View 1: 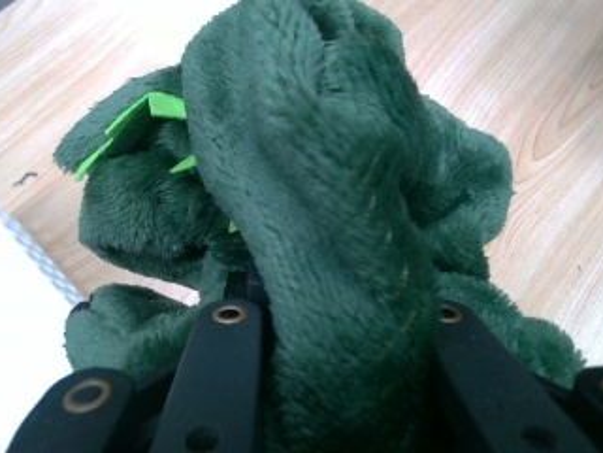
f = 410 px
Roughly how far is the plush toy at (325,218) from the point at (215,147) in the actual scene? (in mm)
25 millimetres.

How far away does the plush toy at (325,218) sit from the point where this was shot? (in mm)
69 millimetres.

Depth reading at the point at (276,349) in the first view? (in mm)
75 millimetres.

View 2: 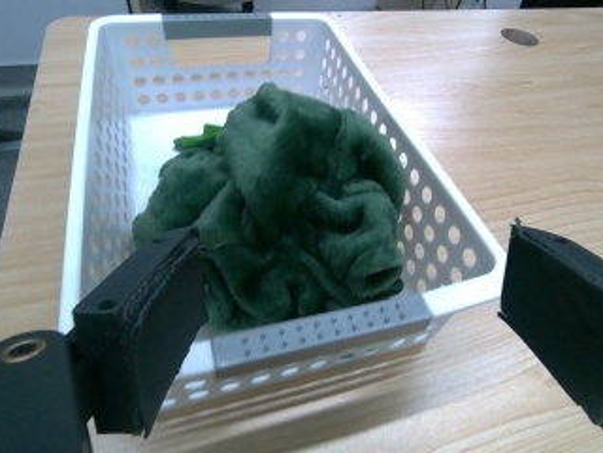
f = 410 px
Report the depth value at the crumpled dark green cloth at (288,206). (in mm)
185 millimetres.

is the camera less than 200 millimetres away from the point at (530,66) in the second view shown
No.

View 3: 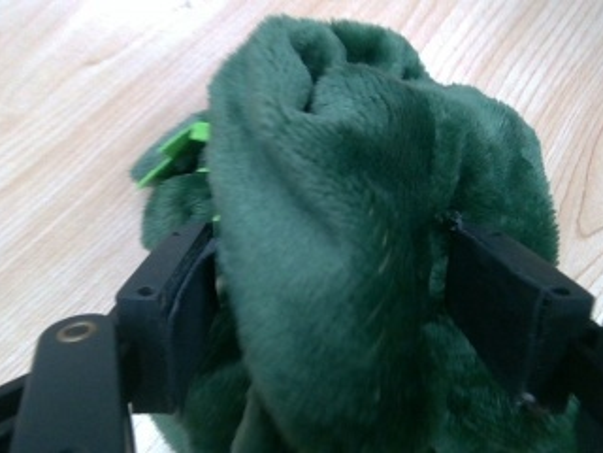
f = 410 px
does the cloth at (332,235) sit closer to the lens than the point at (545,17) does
Yes.

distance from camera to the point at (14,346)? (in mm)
155 millimetres.

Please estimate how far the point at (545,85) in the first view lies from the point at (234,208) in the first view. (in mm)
368 millimetres.

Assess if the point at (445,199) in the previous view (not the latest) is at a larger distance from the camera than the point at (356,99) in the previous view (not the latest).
No.

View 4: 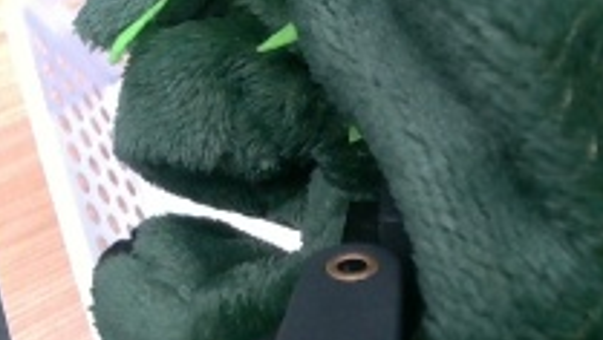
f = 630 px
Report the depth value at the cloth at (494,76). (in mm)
64 millimetres.

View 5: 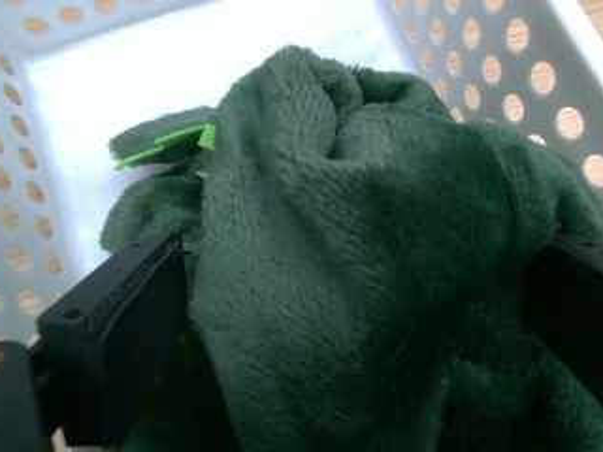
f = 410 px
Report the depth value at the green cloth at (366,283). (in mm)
67 millimetres.

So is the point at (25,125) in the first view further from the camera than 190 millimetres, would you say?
Yes.

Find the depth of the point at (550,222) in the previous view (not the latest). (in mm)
66 millimetres.

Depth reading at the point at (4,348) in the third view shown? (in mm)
154 millimetres.

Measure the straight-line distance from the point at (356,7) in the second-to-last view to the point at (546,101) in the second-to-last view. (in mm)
26 millimetres.

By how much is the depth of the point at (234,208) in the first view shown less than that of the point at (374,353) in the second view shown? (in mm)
134 millimetres.

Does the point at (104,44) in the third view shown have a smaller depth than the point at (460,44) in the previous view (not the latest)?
No.

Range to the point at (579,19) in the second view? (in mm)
579 millimetres.

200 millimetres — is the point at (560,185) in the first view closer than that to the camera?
No.

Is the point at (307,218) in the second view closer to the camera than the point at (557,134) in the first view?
Yes.

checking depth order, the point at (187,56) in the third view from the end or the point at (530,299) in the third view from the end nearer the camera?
The point at (530,299) in the third view from the end.

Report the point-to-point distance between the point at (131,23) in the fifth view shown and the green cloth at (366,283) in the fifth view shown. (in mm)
170 millimetres.

